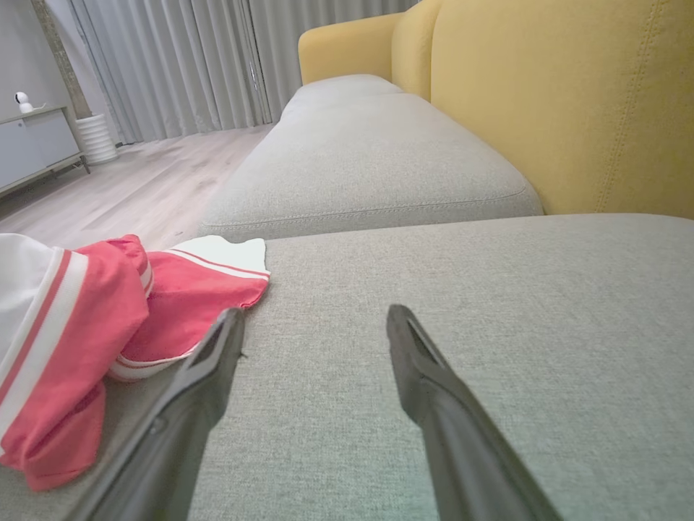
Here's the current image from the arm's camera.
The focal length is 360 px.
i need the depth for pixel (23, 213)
approx. 1902 millimetres
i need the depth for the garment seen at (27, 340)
approx. 151 millimetres
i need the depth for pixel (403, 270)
approx. 294 millimetres
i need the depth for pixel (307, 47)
approx. 2511 millimetres
